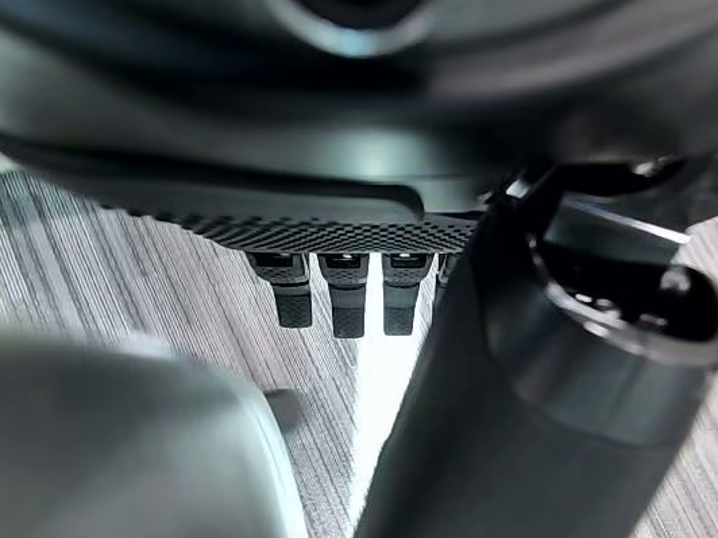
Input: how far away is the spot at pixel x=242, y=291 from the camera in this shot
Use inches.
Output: I'd say 23.6 in.
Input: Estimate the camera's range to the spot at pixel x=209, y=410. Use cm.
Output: Somewhere near 19.5 cm.
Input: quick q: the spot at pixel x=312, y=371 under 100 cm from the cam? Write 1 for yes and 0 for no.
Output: 1
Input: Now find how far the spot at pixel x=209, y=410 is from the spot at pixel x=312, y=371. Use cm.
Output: 38.0 cm or so.
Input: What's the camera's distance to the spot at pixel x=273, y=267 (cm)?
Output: The spot at pixel x=273, y=267 sits about 13.7 cm away.
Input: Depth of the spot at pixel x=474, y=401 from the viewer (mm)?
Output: That's 69 mm.
